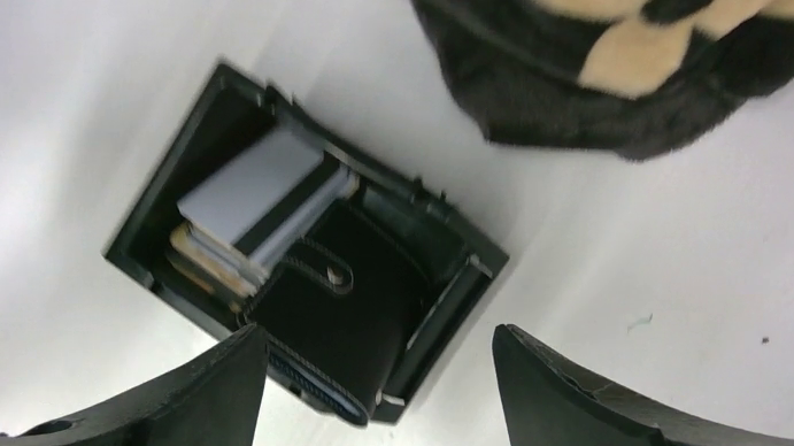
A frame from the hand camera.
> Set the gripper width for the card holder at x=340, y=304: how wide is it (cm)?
8.0 cm
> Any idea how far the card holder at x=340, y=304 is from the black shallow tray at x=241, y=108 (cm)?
11.7 cm
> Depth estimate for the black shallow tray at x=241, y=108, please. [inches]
10.4 in
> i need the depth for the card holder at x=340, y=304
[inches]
10.0 in
